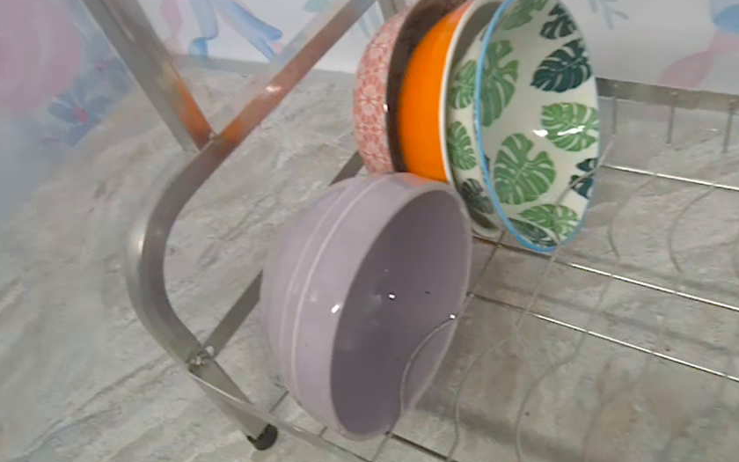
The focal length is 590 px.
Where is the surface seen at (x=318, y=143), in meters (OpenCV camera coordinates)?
(-0.039, -0.068, 0.552)

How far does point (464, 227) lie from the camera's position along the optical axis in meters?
0.29

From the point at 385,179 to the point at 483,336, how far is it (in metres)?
0.15

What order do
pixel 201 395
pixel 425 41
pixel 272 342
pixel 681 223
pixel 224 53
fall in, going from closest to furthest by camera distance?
pixel 272 342 → pixel 425 41 → pixel 681 223 → pixel 201 395 → pixel 224 53

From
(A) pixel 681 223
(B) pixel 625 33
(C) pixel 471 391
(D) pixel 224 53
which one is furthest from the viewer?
(D) pixel 224 53

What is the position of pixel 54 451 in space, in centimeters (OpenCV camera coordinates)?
(-20.2, 13.9, 41.5)

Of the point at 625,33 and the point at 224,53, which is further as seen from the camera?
the point at 224,53

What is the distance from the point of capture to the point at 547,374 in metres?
0.33

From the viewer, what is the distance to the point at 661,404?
291mm

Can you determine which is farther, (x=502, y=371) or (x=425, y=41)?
(x=502, y=371)

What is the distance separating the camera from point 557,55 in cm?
34.0

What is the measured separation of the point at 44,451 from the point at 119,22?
0.29 metres

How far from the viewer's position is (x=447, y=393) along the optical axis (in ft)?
1.12

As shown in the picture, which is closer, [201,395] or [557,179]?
[557,179]

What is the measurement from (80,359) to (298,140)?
0.24 meters

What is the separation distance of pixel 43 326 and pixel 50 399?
0.07 m

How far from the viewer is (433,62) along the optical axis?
295mm

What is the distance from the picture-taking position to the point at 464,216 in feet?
0.93

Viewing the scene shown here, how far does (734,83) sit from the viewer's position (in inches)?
16.74

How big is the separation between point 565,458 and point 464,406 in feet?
0.22

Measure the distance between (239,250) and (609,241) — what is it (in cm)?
28.1

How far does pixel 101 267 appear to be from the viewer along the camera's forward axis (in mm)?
531

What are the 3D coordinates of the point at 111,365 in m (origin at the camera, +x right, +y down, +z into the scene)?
(-0.178, 0.093, 0.450)
